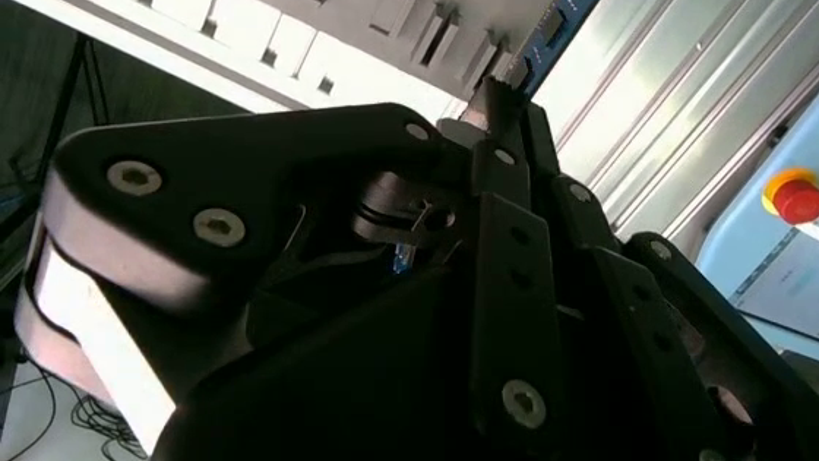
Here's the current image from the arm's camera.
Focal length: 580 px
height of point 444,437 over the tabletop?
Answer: ~31.8 centimetres
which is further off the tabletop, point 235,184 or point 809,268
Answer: point 235,184
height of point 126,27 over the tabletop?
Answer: ~0.0 centimetres
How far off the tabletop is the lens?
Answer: ~35.7 centimetres
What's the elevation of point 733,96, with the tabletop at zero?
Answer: ~0.0 centimetres
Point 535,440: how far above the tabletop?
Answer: ~31.9 centimetres
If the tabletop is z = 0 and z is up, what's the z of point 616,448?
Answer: ~31.3 centimetres
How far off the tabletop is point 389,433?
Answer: ~31.9 centimetres
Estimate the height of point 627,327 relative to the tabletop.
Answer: ~29.6 centimetres
